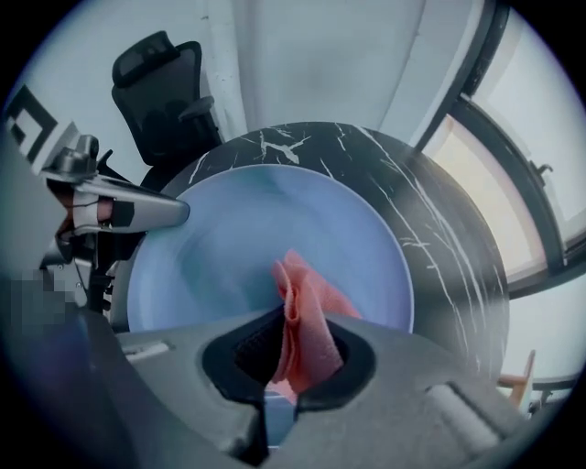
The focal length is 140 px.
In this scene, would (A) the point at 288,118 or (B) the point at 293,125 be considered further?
(A) the point at 288,118

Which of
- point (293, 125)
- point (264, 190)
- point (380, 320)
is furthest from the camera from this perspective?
point (293, 125)

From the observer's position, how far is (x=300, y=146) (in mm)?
215

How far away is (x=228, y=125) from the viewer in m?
0.516

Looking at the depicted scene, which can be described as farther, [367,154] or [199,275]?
[367,154]

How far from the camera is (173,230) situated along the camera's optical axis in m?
0.122

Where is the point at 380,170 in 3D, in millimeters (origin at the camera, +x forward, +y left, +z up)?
(198, -145, 107)

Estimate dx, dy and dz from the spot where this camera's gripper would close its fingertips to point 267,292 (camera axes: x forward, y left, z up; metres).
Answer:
(0.008, 0.016, 0.002)

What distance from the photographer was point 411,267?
130mm

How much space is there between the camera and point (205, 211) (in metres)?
0.135

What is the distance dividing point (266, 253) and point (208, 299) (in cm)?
7.1

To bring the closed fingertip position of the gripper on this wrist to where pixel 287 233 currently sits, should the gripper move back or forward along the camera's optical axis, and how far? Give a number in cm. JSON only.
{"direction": "forward", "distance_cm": 3.1}

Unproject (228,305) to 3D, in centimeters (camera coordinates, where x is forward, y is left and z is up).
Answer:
(10.7, 5.8, -6.3)

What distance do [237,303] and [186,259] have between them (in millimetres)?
72

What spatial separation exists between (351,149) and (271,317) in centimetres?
27.8

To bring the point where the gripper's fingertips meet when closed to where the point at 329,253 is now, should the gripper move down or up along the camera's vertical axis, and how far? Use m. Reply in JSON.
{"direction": "up", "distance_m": 0.035}

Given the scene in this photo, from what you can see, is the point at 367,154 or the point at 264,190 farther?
the point at 367,154

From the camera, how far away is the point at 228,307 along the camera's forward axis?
4.20 inches

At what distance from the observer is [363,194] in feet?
0.564

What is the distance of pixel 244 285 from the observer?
11.6 centimetres

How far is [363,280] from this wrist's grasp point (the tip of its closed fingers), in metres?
0.073

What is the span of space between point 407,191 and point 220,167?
0.302 m

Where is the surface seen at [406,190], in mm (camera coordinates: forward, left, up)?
(183, -182, 73)

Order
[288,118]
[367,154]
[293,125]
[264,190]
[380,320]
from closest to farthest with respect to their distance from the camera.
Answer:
[380,320] → [264,190] → [367,154] → [293,125] → [288,118]

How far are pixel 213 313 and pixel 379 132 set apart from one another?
1.546ft

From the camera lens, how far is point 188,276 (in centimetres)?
11.4

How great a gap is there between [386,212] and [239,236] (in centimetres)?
18.3
